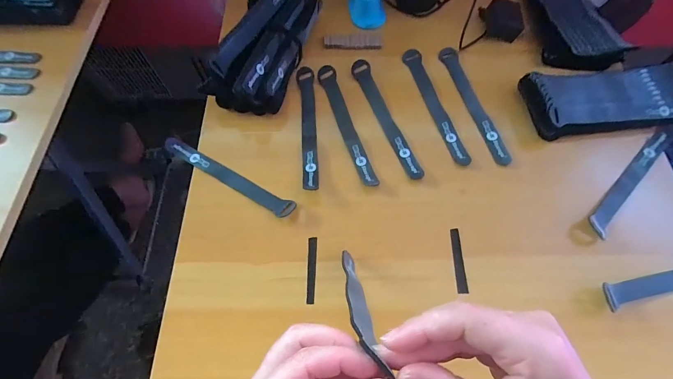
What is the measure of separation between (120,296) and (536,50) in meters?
1.035

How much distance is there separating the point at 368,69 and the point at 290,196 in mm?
231

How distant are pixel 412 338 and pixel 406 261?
0.710 feet

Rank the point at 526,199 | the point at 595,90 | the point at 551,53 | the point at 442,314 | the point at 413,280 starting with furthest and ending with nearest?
the point at 551,53, the point at 595,90, the point at 526,199, the point at 413,280, the point at 442,314

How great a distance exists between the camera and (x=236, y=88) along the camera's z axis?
42.3 cm

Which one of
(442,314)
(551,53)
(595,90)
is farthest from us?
(551,53)

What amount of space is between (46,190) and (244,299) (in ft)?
1.639

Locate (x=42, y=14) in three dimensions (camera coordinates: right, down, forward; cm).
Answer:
(-47.5, -28.3, 53.4)

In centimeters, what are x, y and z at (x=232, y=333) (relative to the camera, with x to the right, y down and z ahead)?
(-10.6, 14.6, 33.6)

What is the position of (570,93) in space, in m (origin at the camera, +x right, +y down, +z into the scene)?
(0.310, -0.126, 0.436)

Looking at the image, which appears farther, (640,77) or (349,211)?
(640,77)

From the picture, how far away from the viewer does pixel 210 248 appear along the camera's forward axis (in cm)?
37.7

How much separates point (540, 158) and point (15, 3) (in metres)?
0.822

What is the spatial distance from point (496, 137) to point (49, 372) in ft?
3.419

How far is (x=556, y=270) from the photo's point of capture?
36.6 cm

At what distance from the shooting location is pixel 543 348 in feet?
0.496

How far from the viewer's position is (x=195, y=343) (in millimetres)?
327

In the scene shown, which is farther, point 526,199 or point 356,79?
point 356,79

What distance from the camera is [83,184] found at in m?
0.677

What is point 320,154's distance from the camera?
437 mm

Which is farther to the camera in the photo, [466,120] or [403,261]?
[466,120]

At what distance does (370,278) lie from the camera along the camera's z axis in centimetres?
36.7

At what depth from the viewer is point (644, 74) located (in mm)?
472
